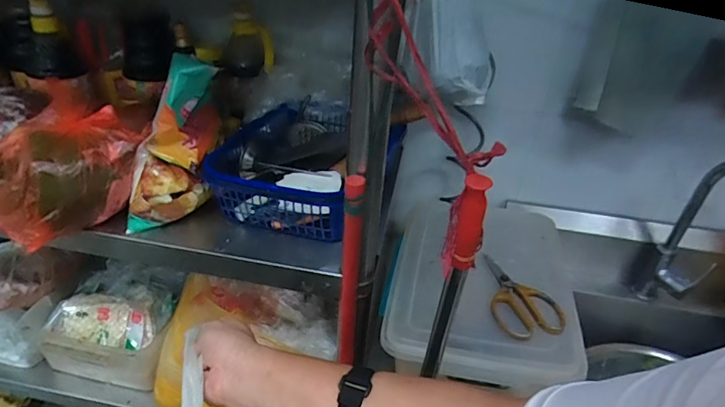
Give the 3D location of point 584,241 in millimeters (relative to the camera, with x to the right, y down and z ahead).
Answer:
(509, 86, 1067)

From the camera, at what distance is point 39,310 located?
944mm

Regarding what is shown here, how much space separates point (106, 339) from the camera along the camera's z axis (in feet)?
3.158

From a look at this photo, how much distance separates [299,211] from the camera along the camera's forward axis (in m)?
0.667

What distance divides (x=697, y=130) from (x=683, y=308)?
411mm

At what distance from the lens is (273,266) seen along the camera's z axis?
0.646 meters

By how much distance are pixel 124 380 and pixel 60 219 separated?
0.473 meters

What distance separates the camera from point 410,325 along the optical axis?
715 mm

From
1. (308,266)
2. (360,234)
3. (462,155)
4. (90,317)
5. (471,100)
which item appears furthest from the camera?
(90,317)

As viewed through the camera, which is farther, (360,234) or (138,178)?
(138,178)

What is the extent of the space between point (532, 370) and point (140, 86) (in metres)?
0.884

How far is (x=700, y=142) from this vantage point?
918mm

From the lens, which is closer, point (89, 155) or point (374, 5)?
point (374, 5)

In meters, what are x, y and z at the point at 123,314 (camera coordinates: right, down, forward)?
(-0.508, 0.237, 0.962)

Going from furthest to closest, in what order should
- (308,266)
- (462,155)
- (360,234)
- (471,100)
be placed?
(471,100), (308,266), (360,234), (462,155)

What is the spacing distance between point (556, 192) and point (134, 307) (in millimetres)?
955

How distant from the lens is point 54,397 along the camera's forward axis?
94.6 centimetres

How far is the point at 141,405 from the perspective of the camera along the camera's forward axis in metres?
0.926

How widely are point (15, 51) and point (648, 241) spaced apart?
4.611 ft

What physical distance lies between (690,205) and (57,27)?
4.224ft

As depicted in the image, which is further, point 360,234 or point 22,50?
point 22,50

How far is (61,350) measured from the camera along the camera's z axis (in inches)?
34.61

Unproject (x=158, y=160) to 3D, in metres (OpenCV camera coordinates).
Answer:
(-0.306, -0.064, 0.681)
